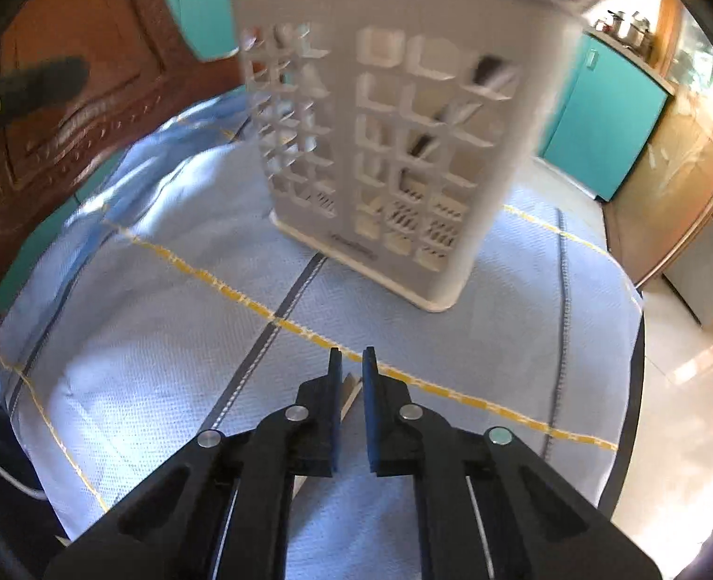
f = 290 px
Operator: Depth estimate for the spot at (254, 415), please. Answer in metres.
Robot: The camera is separated from the spot at (254, 415) by 0.12 m.
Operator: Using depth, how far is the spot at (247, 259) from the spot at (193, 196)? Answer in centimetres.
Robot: Taking depth into account, the spot at (247, 259) and the spot at (193, 196) are 9 cm apart.
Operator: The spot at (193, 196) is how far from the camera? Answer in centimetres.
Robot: The spot at (193, 196) lies at roughly 19 cm from the camera.
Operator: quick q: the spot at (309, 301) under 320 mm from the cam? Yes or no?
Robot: yes
